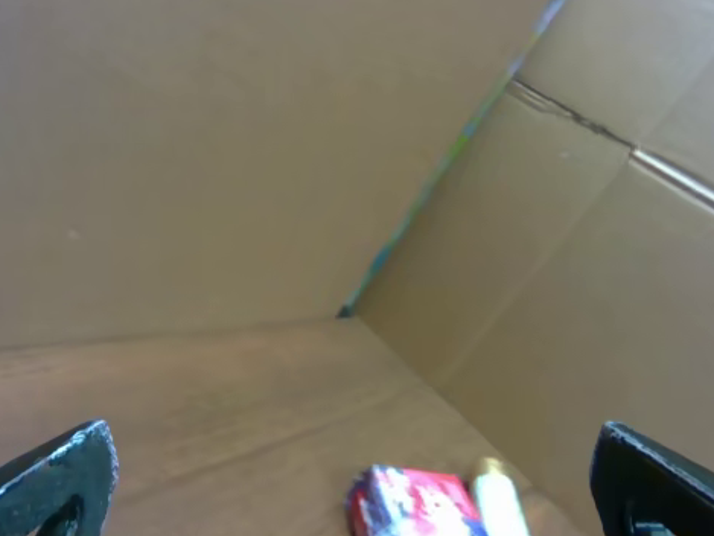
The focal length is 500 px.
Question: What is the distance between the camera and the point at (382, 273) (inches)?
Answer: Roughly 32.7 in.

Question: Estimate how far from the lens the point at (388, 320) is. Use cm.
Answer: Roughly 82.7 cm.

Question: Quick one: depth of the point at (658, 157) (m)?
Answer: Roughly 0.613 m.

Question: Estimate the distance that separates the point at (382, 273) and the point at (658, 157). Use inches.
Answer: Roughly 16.6 in.

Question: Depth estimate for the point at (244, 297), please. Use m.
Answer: Roughly 0.593 m.

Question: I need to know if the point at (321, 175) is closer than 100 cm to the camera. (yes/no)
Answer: Yes.

